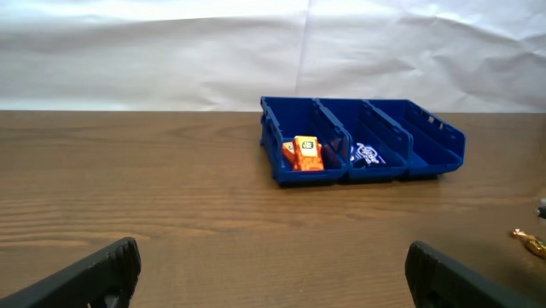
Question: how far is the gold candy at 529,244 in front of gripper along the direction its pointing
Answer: 20.4 cm

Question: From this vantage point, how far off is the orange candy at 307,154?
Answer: 40.7 cm

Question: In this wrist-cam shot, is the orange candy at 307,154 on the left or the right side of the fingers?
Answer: Right

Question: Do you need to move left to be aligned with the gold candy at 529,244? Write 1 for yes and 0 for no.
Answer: 0

